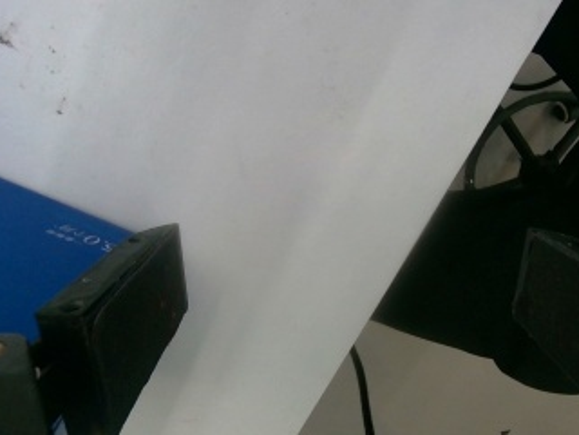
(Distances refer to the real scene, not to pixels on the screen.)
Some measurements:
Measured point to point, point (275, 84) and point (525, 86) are 0.775 metres apart.
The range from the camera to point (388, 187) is 0.234 metres.
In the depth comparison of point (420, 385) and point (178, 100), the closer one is point (178, 100).
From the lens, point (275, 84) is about 0.217 metres away.
